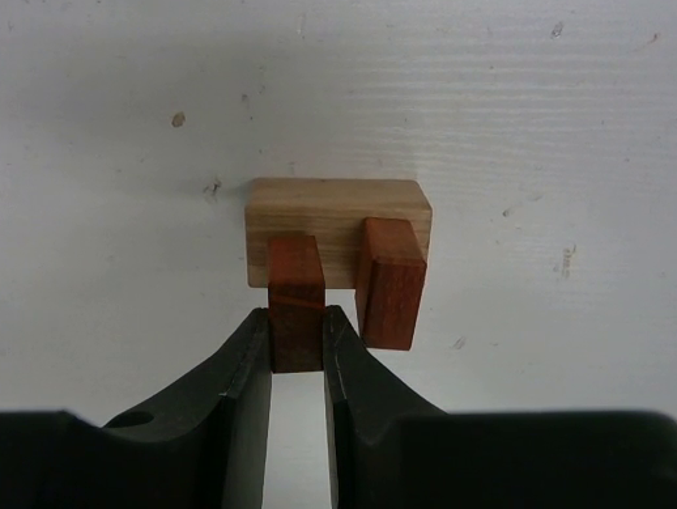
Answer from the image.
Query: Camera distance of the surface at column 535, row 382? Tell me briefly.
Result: About 233 millimeters.
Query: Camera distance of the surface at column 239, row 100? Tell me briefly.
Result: About 174 millimeters.
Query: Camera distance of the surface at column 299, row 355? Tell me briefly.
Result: About 145 millimeters.
